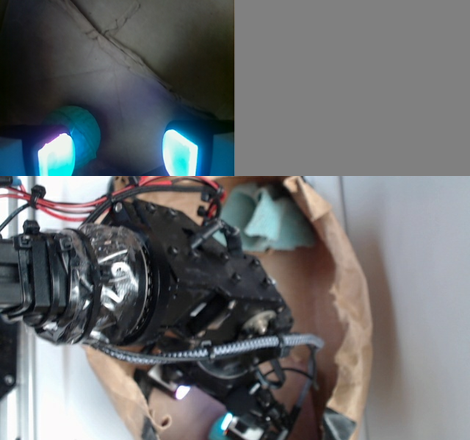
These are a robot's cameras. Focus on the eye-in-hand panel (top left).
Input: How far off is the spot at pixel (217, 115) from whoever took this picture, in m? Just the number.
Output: 0.08
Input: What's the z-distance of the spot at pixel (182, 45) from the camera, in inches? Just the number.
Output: 3
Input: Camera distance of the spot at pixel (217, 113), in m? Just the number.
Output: 0.08
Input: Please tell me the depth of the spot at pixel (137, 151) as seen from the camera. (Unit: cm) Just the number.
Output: 9
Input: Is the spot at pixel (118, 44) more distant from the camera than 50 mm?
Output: yes
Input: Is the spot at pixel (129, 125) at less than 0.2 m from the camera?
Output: yes
